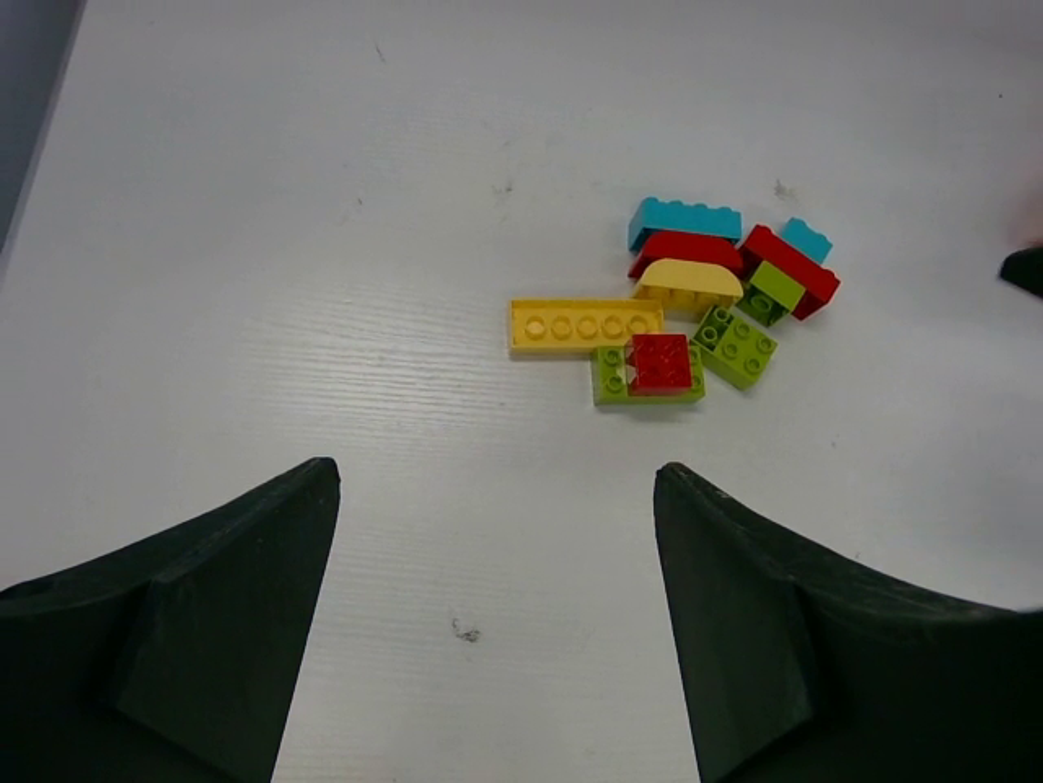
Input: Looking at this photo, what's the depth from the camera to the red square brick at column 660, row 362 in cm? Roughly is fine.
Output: 35 centimetres
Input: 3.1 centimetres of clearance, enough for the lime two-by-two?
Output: no
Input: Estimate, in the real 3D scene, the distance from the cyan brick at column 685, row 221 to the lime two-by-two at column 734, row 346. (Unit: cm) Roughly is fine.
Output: 8 centimetres
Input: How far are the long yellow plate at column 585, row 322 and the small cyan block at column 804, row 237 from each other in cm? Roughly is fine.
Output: 15 centimetres
